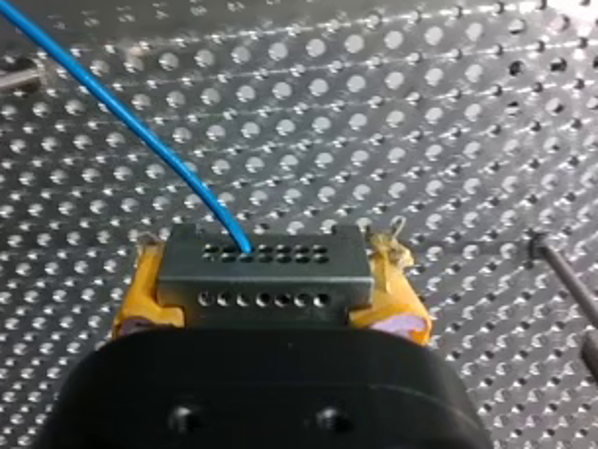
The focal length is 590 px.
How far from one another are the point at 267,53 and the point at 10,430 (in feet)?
1.124

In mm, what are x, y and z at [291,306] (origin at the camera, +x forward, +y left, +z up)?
(122, 2, -17)

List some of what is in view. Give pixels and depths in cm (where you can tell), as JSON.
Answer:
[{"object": "grey perforated metal connector", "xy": [263, 253]}, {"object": "table", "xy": [438, 138], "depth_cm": 34.9}, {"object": "thin blue cable", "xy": [112, 106]}]

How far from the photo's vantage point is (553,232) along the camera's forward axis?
0.363 metres

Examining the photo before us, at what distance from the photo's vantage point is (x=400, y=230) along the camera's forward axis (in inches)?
14.60

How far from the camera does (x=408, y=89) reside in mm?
341

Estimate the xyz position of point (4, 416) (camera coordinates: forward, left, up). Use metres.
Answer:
(0.439, 0.225, -0.147)

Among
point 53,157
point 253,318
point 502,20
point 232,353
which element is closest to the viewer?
point 232,353

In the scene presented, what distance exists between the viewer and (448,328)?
1.288 ft

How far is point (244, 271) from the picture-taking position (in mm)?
122

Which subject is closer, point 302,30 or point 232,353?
point 232,353

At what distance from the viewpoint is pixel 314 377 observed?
0.269 feet

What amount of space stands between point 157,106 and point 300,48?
9.2 centimetres

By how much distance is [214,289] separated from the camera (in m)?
0.120

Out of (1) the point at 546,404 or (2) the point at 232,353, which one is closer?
(2) the point at 232,353

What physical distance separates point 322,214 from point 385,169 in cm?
4.7

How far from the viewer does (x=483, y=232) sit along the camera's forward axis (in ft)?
1.203

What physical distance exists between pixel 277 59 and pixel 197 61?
47mm
